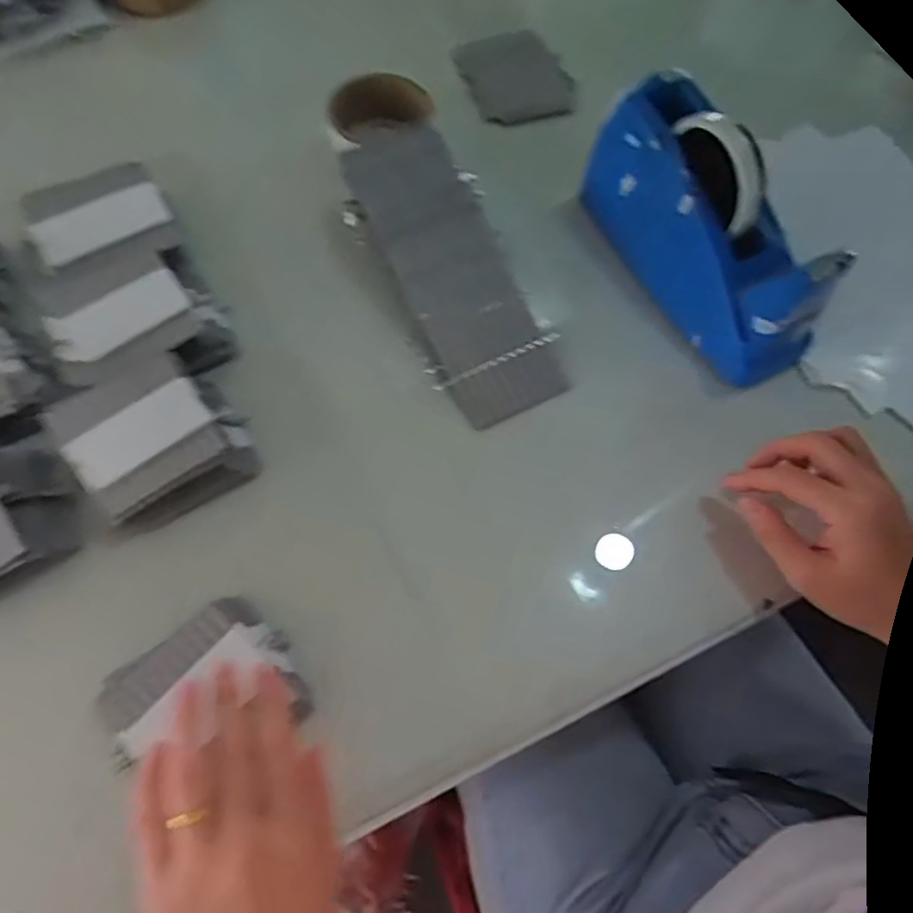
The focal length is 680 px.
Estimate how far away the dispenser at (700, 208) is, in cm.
48.6
